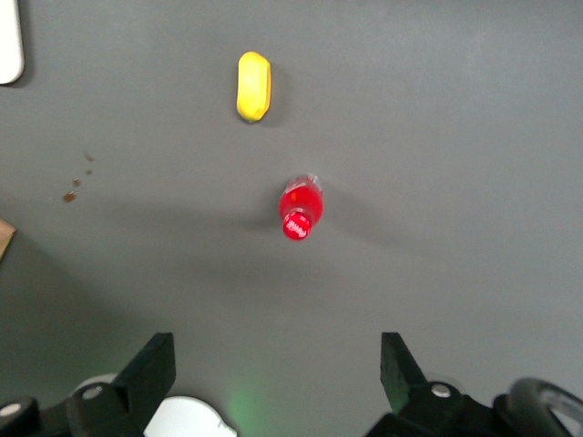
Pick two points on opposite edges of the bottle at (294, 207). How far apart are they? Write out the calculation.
Real size ≈ 5.0 cm
Edges: (279, 207), (322, 207)
Apparent size = 322 - 279 = 43 px
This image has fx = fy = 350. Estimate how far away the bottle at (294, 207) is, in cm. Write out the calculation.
Distance from the camera = focal length · real size / apparent size = 350 · 5.0 / 43 = 40.7 cm
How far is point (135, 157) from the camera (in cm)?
50.8
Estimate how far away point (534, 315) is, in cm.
54.6
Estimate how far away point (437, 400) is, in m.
0.090
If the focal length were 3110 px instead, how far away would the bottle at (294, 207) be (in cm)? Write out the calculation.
Distance from the camera = focal length · real size / apparent size = 3110 · 5.0 / 43 = 361.6 cm
